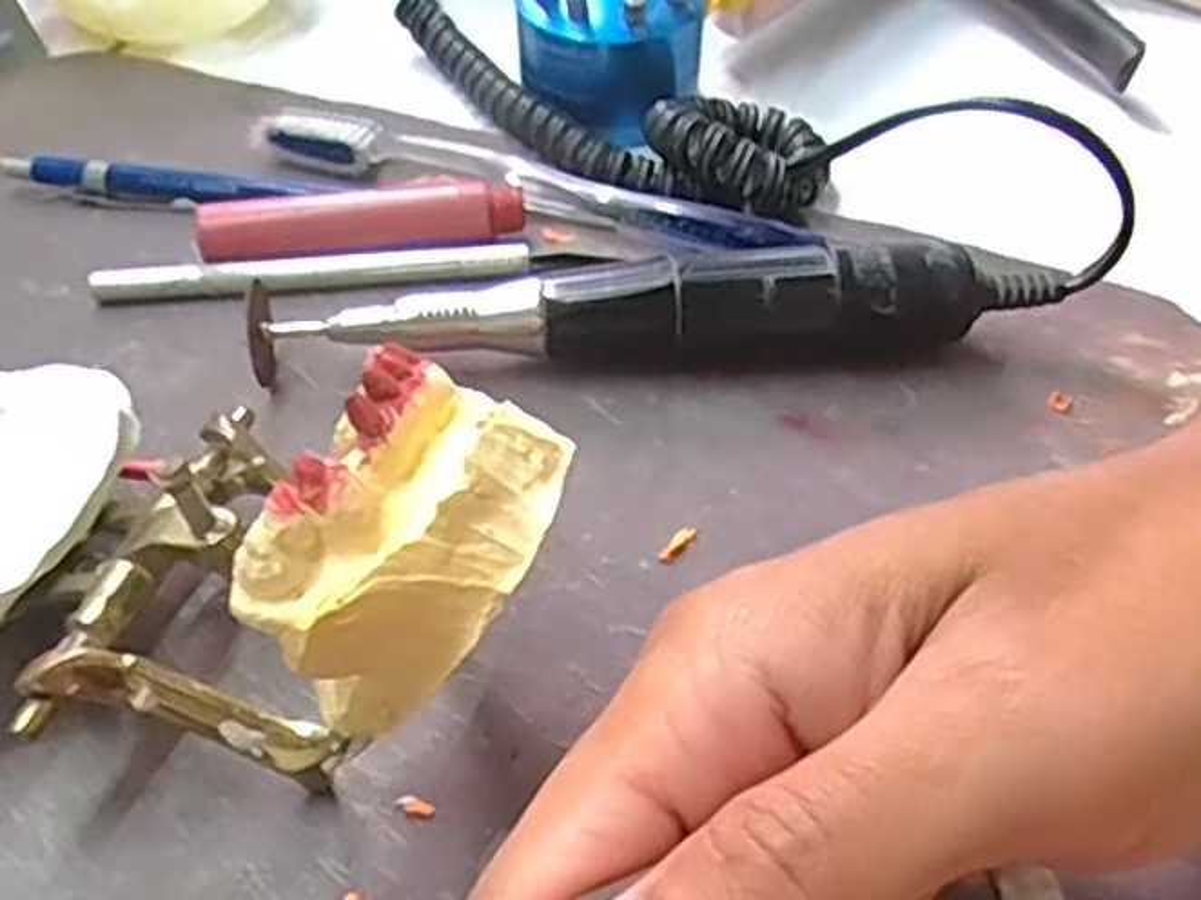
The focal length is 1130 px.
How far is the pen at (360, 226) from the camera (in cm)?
30.7
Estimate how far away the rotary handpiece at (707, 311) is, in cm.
27.6
